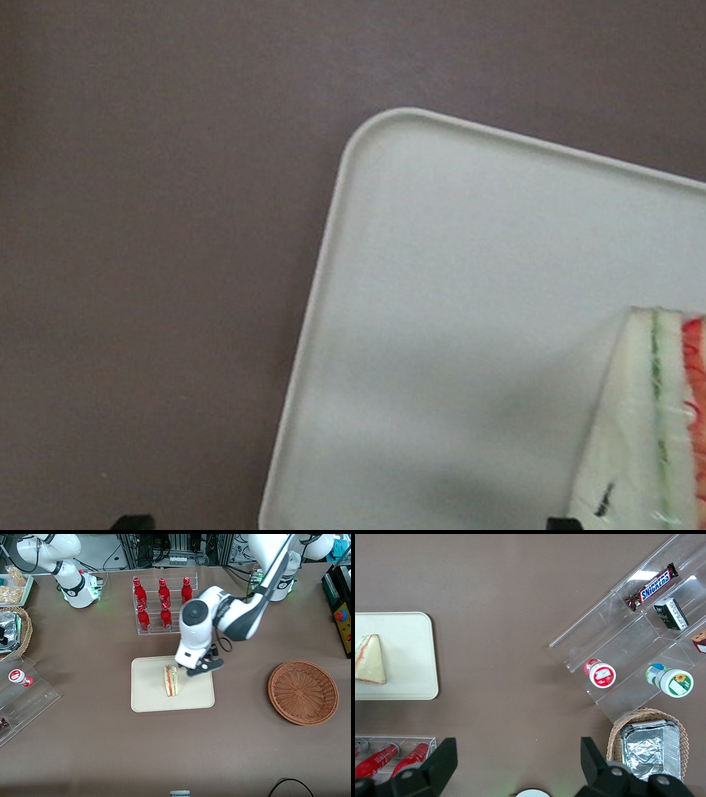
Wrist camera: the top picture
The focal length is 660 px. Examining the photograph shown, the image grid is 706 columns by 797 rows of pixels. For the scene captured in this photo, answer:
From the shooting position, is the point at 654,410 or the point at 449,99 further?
the point at 449,99

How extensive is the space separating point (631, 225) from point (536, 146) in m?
0.06

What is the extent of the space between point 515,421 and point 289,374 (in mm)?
127

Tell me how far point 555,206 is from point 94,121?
25.0cm

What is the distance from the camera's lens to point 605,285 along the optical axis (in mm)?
334

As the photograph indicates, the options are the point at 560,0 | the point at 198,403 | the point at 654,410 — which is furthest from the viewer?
the point at 198,403

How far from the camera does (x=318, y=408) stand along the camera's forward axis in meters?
0.36

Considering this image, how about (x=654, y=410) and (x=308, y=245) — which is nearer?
(x=654, y=410)

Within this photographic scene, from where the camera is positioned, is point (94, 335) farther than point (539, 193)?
Yes

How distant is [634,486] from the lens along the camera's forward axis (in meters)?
0.29

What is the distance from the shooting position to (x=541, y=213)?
0.34 meters

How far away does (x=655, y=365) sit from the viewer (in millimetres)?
308

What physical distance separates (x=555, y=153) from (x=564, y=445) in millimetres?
155

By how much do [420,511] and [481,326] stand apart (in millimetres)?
111

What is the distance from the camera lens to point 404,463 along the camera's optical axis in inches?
14.14

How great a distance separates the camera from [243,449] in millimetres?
376

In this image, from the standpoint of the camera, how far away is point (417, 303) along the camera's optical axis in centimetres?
35.1

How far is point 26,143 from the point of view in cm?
37.9

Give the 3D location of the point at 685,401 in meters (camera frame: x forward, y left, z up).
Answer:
(0.294, -0.156, -0.064)

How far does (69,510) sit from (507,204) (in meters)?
0.31

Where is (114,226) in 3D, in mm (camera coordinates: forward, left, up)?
(376, 131, 20)

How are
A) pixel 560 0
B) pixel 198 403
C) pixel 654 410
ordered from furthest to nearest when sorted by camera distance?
pixel 198 403
pixel 560 0
pixel 654 410

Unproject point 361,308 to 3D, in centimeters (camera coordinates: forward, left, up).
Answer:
(35.6, -0.5, -2.4)
